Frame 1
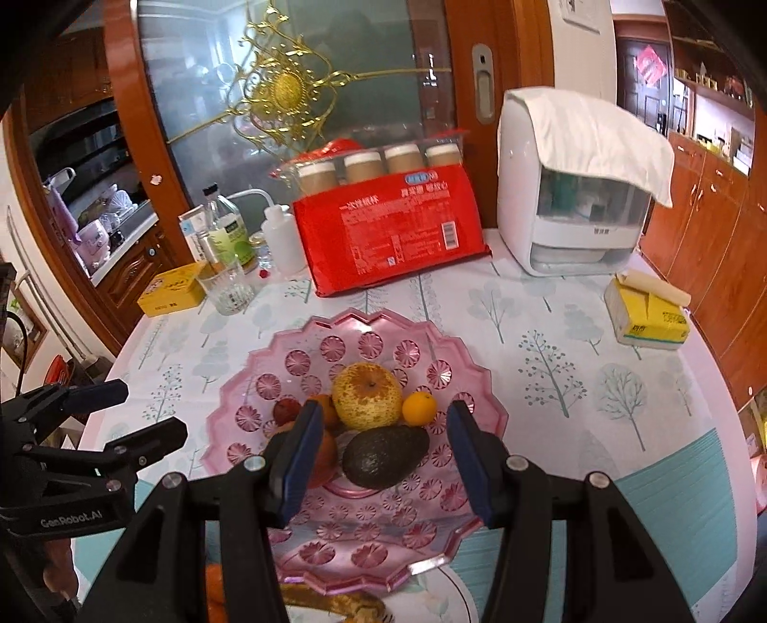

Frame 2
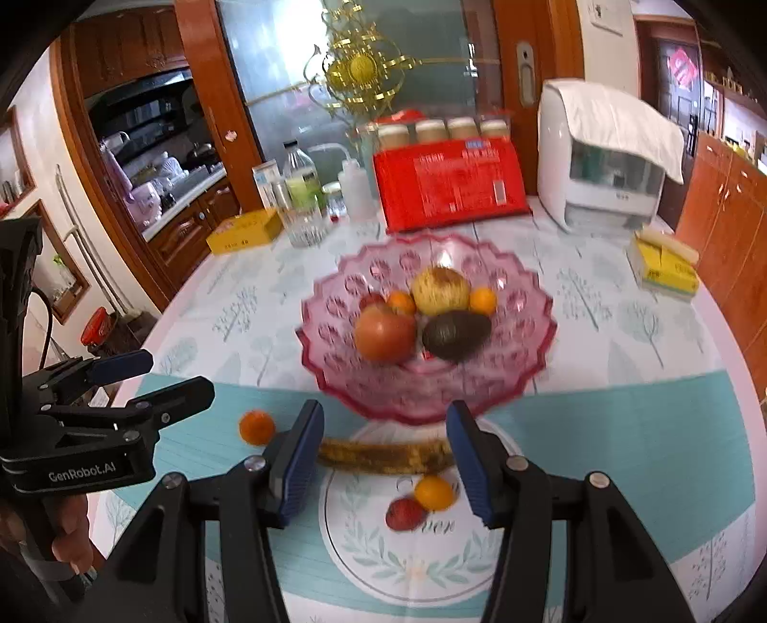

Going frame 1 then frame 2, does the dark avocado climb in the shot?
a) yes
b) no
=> a
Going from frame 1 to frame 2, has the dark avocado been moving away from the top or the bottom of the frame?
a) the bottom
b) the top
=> a
